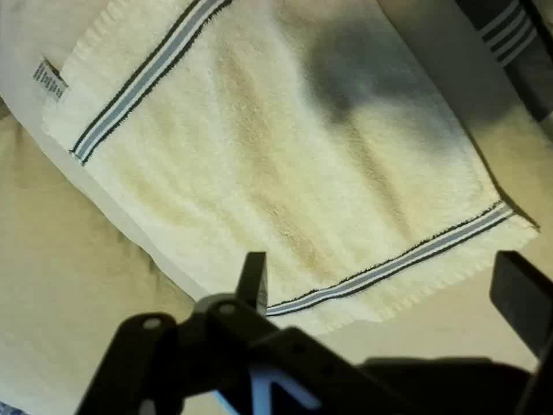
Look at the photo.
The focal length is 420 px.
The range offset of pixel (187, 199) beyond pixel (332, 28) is 106 millimeters.
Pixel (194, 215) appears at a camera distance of 375 millimeters.
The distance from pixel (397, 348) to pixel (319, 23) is 309 millimeters.
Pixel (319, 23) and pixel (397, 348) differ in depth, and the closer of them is pixel (319, 23).
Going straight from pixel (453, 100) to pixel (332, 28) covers 91 millimeters.
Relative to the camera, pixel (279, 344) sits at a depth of 92 millimeters.
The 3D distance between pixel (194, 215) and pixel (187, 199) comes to 17 millimeters.
